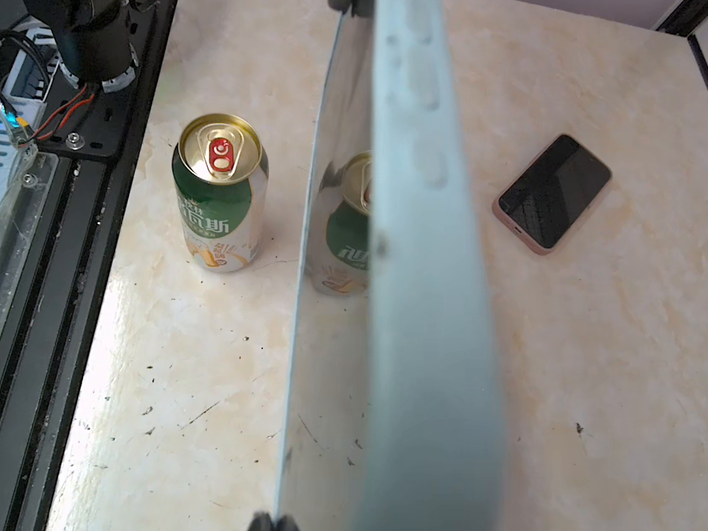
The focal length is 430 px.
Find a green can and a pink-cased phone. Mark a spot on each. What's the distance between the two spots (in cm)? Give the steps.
Green can: pixel (220, 193), depth ≈ 27.7 cm
Pink-cased phone: pixel (552, 193), depth ≈ 45.3 cm
Gap in the image plane ≈ 31.7 cm
Depth gap = 45.3 - 27.7 = 17.6 cm
Distance = √(gap in the image plane² + depth gap²) = √(31.7² + 17.6²) = 36.3 cm
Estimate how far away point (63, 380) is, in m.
0.32
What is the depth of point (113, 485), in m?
0.30
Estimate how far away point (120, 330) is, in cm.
34.0
